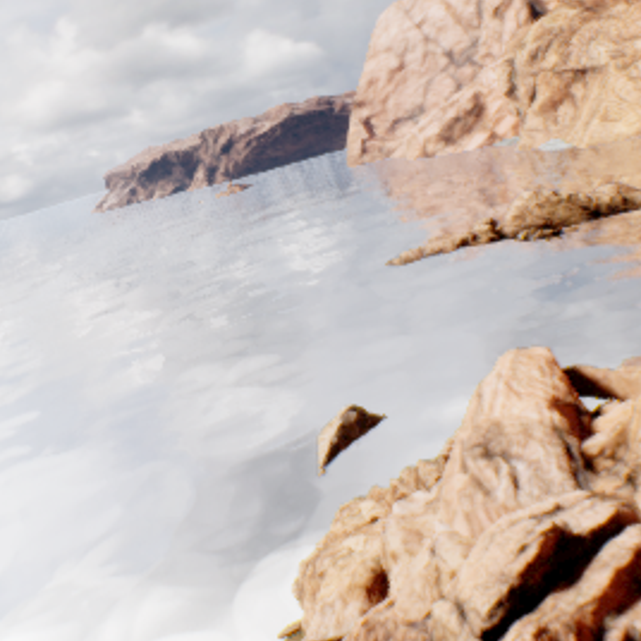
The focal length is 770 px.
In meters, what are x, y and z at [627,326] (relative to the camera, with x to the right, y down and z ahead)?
(11.82, -0.13, 34.63)

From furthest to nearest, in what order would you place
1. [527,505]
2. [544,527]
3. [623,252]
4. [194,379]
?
1. [623,252]
2. [194,379]
3. [527,505]
4. [544,527]

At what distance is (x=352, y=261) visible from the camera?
197ft

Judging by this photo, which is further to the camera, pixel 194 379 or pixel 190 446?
pixel 194 379

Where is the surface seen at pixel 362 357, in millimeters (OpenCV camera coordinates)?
(1596, 1520, 38401)

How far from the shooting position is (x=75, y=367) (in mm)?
49956

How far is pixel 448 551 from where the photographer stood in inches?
573

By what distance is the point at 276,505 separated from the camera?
26310 millimetres

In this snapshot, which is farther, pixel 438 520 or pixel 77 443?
pixel 77 443

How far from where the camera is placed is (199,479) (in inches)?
1157

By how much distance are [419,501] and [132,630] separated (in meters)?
9.18

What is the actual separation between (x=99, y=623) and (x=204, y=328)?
30.5m

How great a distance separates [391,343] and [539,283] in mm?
9207

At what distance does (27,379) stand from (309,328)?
1988cm

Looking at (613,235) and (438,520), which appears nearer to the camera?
(438,520)

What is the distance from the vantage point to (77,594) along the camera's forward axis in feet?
77.1

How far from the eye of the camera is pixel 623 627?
11.7 meters

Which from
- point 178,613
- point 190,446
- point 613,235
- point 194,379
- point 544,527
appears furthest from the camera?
point 613,235

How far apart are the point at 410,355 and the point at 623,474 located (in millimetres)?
23042

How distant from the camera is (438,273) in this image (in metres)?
50.2

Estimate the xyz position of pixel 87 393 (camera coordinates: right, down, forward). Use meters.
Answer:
(-13.60, 4.15, 43.40)

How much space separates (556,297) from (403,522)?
25617mm

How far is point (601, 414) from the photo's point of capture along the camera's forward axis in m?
16.2
